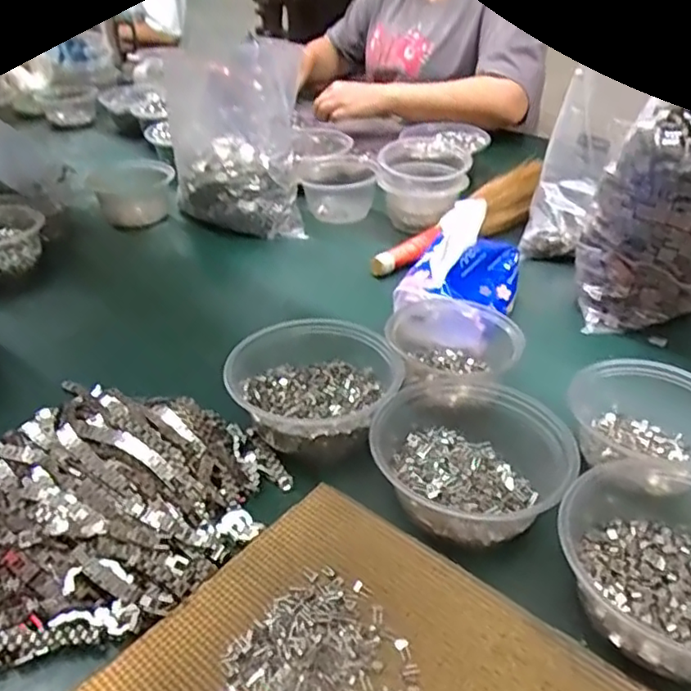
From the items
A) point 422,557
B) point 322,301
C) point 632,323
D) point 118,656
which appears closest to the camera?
point 118,656

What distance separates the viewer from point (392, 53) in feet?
4.00

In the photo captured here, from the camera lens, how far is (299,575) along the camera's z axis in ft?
1.32

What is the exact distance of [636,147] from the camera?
55.6 centimetres

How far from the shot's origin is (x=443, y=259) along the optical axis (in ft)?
1.95

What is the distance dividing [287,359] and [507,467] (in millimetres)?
200

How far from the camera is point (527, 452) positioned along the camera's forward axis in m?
0.47

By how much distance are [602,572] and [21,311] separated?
56.8 cm

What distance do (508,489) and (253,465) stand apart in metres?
0.19

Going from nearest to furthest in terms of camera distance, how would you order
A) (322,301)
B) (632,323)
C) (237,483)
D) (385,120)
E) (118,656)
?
(118,656), (237,483), (632,323), (322,301), (385,120)

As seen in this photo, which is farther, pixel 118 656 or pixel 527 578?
pixel 527 578

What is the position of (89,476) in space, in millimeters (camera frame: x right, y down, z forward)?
(-166, 85, 418)

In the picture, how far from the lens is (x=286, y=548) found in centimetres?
42.3

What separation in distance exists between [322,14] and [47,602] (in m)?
1.53

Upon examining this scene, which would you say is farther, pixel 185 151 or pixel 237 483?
pixel 185 151

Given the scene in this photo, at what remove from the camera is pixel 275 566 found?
0.41 meters

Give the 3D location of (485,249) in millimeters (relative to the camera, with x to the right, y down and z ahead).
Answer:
(143, -98, 656)

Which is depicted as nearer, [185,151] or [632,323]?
[632,323]

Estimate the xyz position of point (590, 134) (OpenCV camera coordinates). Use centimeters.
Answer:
(28.6, -24.6, 75.1)

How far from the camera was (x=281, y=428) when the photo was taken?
0.48m

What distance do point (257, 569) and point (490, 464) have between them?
18.4 centimetres

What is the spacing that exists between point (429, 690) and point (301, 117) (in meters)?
1.00

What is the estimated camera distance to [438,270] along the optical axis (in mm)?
597
